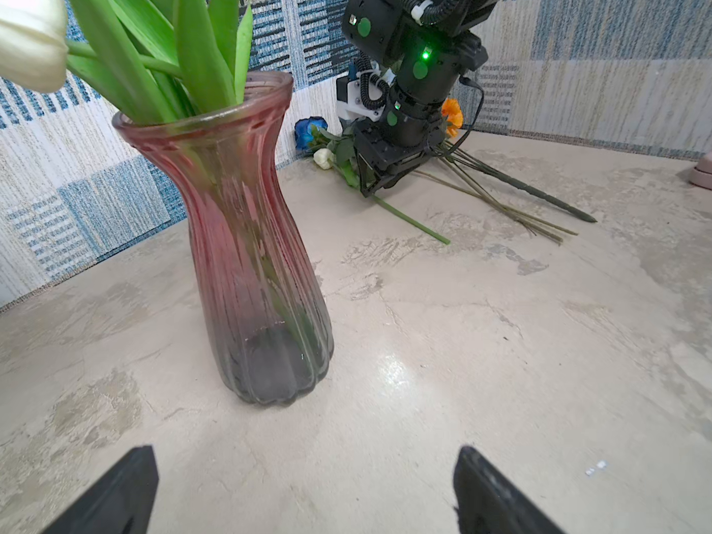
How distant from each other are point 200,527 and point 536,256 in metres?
0.388

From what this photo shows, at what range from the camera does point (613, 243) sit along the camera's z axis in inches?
16.09

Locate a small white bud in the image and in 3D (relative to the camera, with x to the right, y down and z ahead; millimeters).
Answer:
[323, 157], at (-64, -183, 612)

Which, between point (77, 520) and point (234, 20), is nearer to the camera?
point (77, 520)

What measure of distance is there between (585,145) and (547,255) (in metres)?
0.356

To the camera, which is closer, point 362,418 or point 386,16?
point 362,418

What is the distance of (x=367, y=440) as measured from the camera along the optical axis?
254 mm

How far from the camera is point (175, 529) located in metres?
0.209

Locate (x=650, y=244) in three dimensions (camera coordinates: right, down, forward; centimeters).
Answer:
(29.3, -2.1, 40.3)

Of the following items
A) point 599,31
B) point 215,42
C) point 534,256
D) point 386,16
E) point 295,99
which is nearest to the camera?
point 215,42

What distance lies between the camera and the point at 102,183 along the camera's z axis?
1.528 feet

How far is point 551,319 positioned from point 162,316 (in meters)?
0.393

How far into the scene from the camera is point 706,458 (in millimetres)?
244

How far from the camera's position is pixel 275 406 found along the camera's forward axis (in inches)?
10.85

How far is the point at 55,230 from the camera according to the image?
0.435 meters

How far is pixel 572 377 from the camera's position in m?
0.288

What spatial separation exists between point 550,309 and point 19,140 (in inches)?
25.11

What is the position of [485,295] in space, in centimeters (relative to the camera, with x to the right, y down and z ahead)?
(12.2, 2.6, 36.0)
